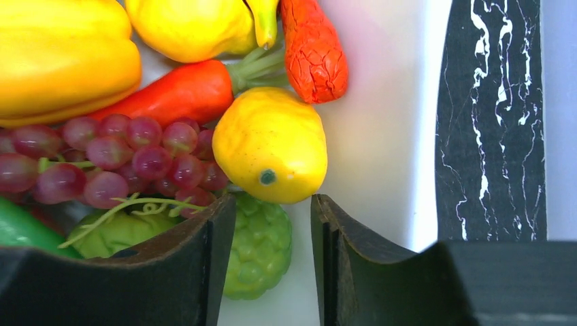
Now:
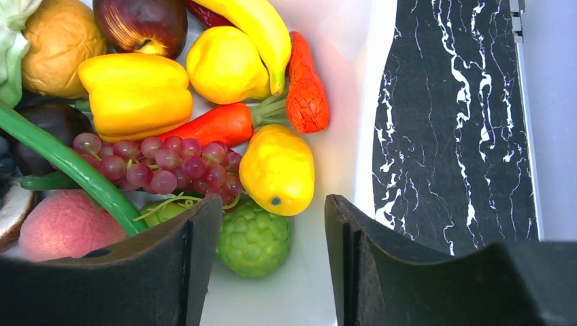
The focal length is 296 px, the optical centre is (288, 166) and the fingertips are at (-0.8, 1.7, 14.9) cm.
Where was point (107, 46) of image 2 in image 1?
out of view
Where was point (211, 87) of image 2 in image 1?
[169, 37]
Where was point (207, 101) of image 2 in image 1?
[163, 58]
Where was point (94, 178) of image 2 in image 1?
out of view
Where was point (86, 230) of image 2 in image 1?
out of view
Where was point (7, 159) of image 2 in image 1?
out of view
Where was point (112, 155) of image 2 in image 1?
[11, 153]
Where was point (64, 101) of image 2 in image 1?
out of view
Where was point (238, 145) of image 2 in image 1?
[213, 120]
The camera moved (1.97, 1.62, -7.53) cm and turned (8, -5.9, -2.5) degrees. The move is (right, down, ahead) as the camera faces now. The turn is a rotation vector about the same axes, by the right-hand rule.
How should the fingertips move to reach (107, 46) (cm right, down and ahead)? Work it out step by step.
Match in image 1: out of view, so can't triangulate
Estimated depth ≈ 25.6 cm
Right of the camera ≈ -15.9 cm
Down from the camera ≈ -10.5 cm
From the fingertips = (right, down, depth) - fingertips = (-15.9, -10.5, 25.6) - (-0.8, 1.7, 14.9) = (-15.1, -12.2, 10.7) cm
Between the fingers? no
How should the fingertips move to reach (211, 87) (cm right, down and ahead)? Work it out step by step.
Match in image 1: (169, 37)
Lens distortion: small
Without the rotation = (169, 37) rotated by (-8, 5.9, 2.5) degrees = (212, 83)
Parallax in y = 83 - 87 = -4 px, too small to triangulate
Estimated depth ≈ 25.6 cm
Right of the camera = (x - centre x) · depth / focal length = (211 - 288) · 25.6 / 296 = -6.7 cm
Down from the camera = (y - centre y) · depth / focal length = (87 - 166) · 25.6 / 296 = -6.8 cm
From the fingertips = (right, down, depth) - fingertips = (-6.7, -6.8, 25.6) - (-0.8, 1.7, 14.9) = (-5.9, -8.5, 10.7) cm
Between the fingers? no
